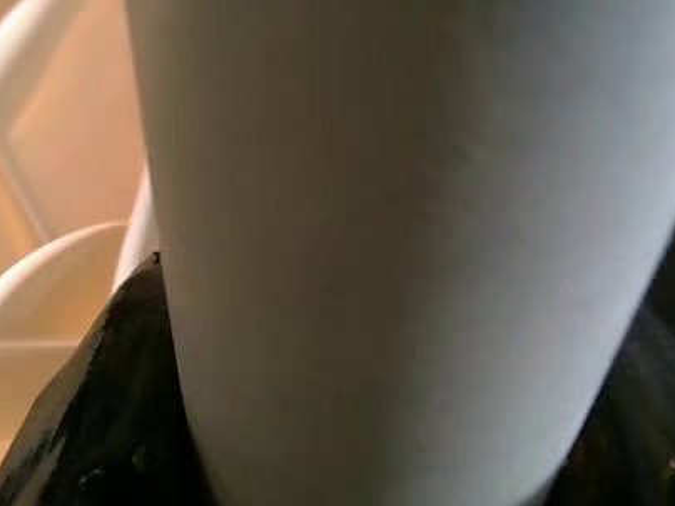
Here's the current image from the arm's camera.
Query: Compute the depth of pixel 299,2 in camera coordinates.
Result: 4.4cm
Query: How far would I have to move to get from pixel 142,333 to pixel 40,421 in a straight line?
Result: 1.2cm
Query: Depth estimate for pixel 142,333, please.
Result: 6.6cm
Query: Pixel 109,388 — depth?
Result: 6.1cm
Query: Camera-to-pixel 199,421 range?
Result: 6.3cm
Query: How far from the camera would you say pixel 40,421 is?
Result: 6.2cm
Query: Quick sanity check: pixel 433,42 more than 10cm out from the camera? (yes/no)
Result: no
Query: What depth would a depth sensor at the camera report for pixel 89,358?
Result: 6.4cm
